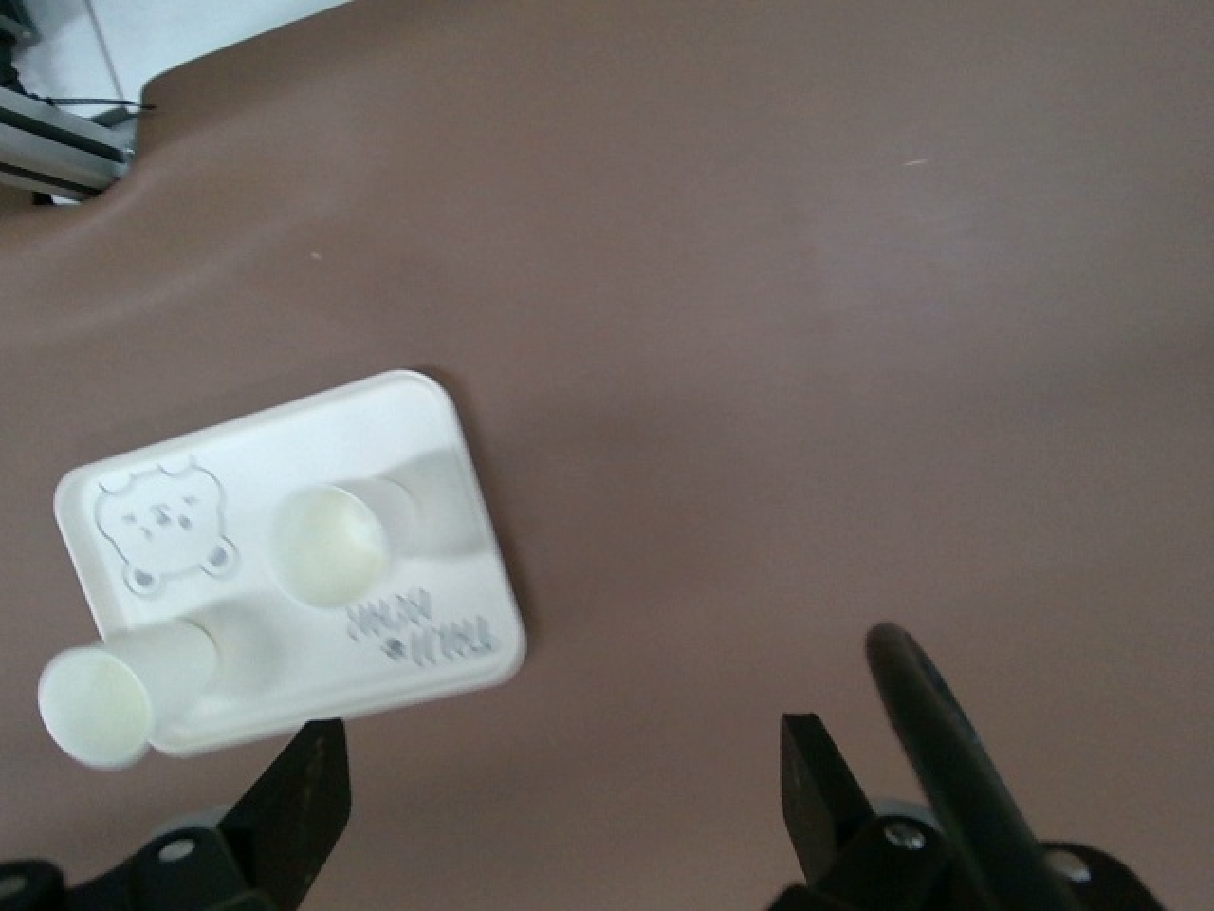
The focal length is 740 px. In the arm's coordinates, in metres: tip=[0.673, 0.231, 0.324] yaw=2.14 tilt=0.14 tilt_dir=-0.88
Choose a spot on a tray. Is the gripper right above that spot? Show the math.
Tray: at (456, 570)
Where the gripper would land: (660, 483)
Error right in the image: about -0.140 m
Error up in the image: about -0.061 m
Image right, in the arm's axes = (cos(yaw), sin(yaw)) = (cos(2.14), sin(2.14)) = (-0.539, 0.842)
Image up, in the arm's axes = (-sin(yaw), cos(yaw)) = (-0.842, -0.539)
Move = error right * image right + error up * image up = -0.140 * (-0.539, 0.842) + (-0.061) * (-0.842, -0.539) = (0.127, -0.085) m
Target = tip + move = (0.673, 0.231) + (0.127, -0.085) = (0.800, 0.146) m
Distance to move = sqrt(0.127^2 + (-0.085)^2) = 0.153 m
Lined up (within 0.02 m)? 0.153 >= 0.02, so no
